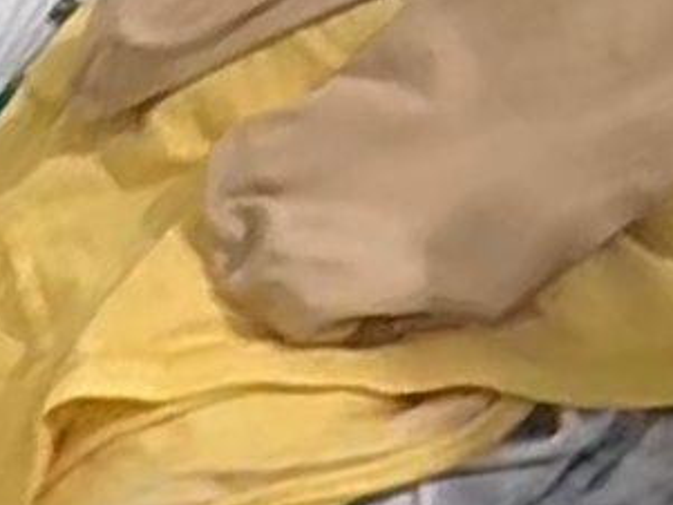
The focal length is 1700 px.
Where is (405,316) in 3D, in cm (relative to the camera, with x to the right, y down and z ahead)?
(2.1, 1.9, 50.9)

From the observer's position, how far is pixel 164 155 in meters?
0.561

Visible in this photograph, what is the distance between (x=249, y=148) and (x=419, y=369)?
8.6cm

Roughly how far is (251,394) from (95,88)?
0.118 meters

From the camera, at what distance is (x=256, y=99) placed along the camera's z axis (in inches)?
22.17

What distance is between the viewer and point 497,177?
54.2cm

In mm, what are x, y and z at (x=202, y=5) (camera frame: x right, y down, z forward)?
(-44, -80, 549)

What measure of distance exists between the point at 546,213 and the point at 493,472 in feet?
0.281

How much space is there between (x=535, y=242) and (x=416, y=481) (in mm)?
88

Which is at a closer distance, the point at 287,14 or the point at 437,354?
the point at 437,354

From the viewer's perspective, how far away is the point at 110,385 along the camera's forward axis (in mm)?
493

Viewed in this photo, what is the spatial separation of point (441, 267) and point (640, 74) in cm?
10.3

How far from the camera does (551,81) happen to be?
562 millimetres

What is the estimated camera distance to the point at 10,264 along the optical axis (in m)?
0.562

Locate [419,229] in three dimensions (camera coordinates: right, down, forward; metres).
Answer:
(0.025, -0.007, 0.522)

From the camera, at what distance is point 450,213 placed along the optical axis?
529 mm

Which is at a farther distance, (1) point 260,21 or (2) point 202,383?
(1) point 260,21

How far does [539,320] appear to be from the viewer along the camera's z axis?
1.756ft

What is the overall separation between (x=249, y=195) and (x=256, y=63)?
63mm

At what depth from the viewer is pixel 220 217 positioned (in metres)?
0.522
